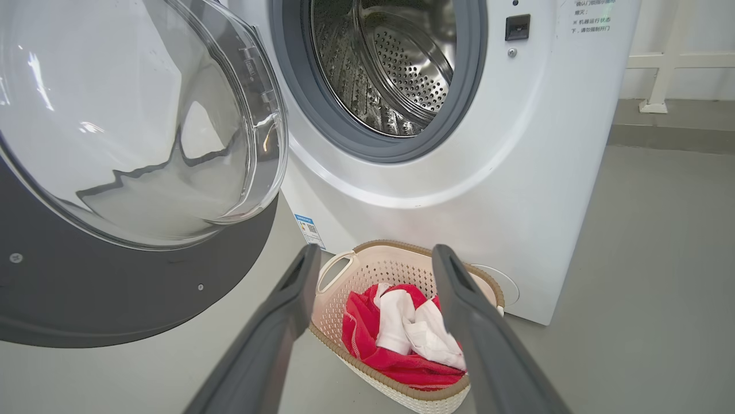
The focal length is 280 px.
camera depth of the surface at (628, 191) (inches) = 30.9
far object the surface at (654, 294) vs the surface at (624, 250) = surface at (624, 250)
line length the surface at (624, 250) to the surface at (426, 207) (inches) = 20.8
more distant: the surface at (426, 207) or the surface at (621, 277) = surface at (621, 277)
